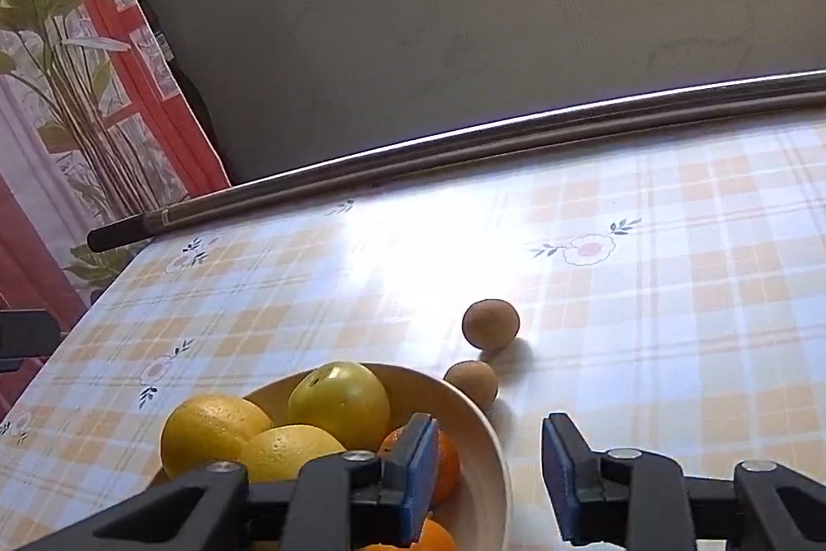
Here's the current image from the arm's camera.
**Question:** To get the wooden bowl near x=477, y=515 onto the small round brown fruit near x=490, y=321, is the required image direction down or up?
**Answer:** Up.

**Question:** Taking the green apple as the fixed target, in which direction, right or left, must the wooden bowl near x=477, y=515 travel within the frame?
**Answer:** Left.

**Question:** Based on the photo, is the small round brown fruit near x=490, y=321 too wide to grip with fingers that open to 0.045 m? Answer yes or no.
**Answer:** No.

